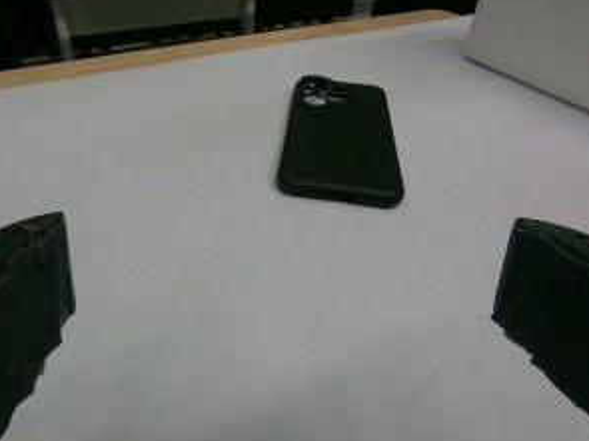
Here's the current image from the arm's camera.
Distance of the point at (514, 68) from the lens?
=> 44.1 cm
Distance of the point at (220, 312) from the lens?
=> 19.4 cm
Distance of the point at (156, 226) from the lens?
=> 23.2 cm
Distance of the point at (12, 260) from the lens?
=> 6.5 cm
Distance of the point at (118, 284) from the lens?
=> 19.9 cm
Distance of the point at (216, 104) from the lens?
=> 35.1 cm
